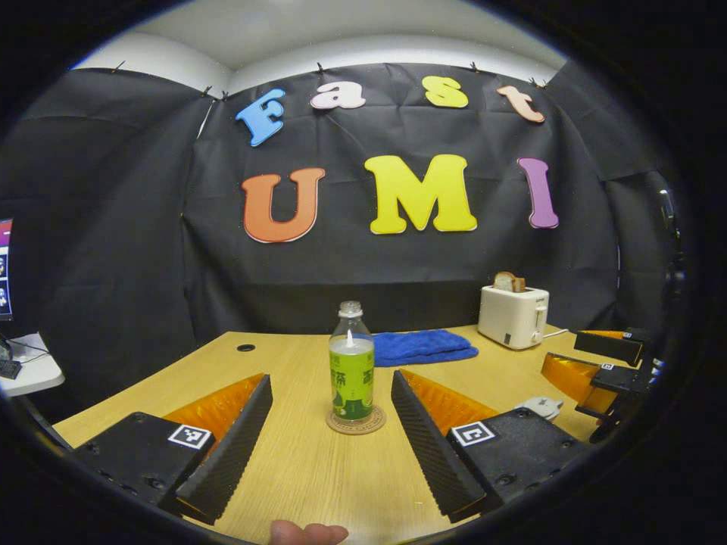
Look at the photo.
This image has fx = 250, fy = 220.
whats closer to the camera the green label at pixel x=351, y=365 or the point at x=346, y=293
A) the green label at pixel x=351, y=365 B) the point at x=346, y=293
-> A
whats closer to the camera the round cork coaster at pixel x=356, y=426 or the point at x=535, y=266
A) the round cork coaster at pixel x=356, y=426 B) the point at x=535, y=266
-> A
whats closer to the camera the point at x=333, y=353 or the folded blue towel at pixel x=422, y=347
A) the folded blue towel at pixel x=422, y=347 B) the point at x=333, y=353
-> B
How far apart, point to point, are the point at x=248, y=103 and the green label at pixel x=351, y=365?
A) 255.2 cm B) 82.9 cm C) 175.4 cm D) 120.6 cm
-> D
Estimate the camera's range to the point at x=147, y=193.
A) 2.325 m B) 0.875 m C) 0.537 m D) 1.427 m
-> C
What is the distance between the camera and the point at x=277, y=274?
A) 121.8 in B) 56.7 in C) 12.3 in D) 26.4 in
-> D
